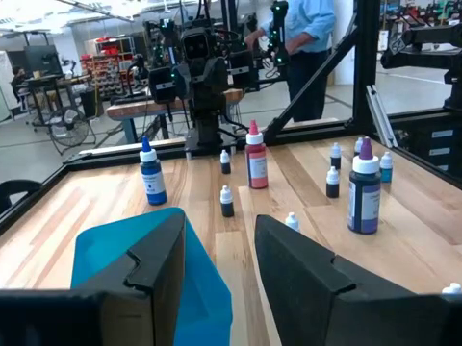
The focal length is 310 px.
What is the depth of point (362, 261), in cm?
35.1
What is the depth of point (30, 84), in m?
4.334
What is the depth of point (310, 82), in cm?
74.5
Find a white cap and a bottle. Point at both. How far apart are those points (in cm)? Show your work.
White cap: pixel (226, 192), depth ≈ 47.7 cm
Bottle: pixel (365, 184), depth ≈ 36.8 cm
Difference in the image plane ≈ 15.6 cm
Depth difference = 47.7 - 36.8 = 10.9 cm
Straight-line distance = √(difference in the image plane² + depth difference²) = √(15.6² + 10.9²) = 19.0 cm
